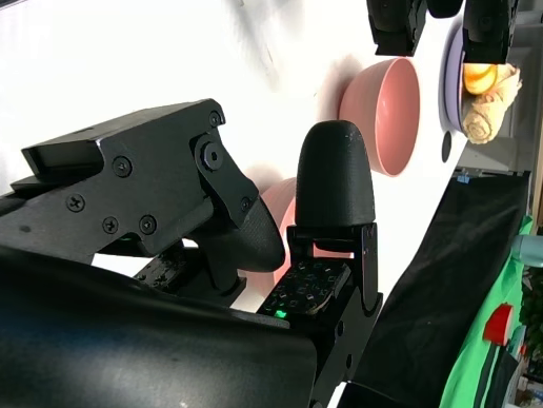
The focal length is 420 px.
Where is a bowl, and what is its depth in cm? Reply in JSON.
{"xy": [388, 139], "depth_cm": 46.4}
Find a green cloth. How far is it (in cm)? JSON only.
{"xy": [461, 391], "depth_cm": 75.7}
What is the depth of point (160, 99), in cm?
25.3
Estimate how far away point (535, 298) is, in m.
2.691
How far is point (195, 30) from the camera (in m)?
0.264
